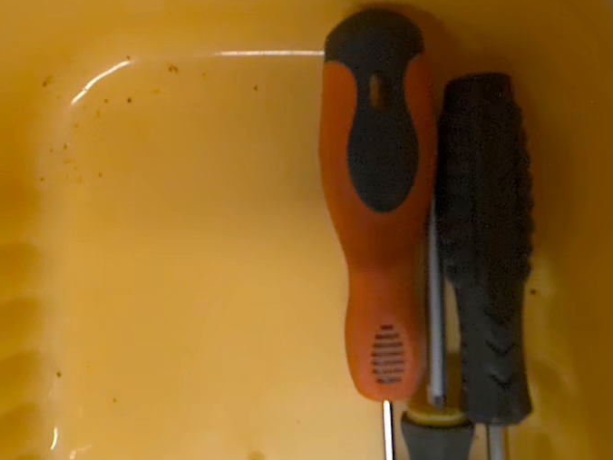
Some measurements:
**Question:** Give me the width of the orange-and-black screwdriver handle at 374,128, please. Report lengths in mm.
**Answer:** approx. 22 mm

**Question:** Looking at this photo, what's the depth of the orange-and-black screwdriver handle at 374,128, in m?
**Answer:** approx. 0.130 m

